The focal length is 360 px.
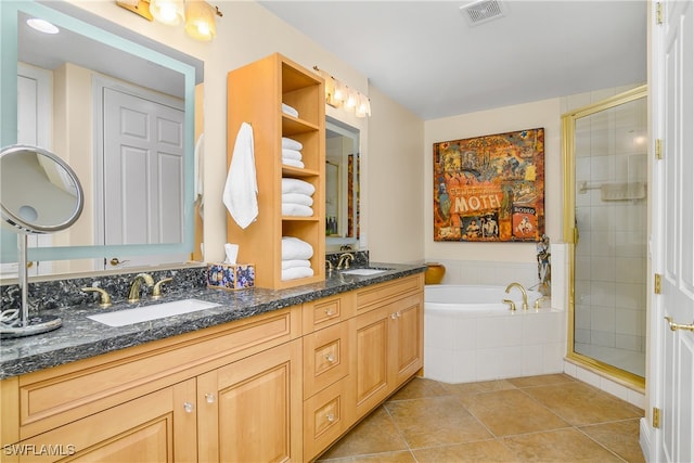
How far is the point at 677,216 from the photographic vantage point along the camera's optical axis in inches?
50.6

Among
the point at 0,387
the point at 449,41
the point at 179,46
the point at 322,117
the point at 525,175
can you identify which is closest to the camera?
the point at 0,387

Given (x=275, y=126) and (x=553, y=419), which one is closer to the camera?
(x=275, y=126)

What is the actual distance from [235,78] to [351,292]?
1259 millimetres

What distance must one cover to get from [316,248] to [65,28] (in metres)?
1.39

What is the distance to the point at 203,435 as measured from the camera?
1.16 m

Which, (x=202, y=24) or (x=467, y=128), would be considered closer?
(x=202, y=24)

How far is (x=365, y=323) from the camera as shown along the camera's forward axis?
203 cm

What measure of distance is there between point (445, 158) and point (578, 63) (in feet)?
5.07

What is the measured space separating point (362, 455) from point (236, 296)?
42.0 inches

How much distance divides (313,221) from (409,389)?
1.45 meters

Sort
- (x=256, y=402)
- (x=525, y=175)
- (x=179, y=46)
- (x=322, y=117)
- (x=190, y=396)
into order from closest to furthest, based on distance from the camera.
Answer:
(x=190, y=396) → (x=256, y=402) → (x=179, y=46) → (x=322, y=117) → (x=525, y=175)

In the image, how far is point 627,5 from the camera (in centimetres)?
206

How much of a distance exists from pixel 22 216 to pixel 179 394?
0.68 meters

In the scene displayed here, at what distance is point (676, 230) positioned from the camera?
51.0 inches

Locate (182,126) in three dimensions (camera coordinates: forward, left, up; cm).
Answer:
(172, 78, 50)

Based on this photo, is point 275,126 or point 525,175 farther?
point 525,175

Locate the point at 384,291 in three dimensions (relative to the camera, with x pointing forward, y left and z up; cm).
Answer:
(220, -23, -36)

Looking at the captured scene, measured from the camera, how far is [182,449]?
111 cm

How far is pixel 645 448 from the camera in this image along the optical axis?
1796 mm

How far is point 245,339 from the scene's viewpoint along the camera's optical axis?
132 centimetres

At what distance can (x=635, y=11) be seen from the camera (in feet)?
6.92

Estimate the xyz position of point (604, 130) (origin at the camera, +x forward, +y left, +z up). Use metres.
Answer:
(2.93, -2.08, 0.82)
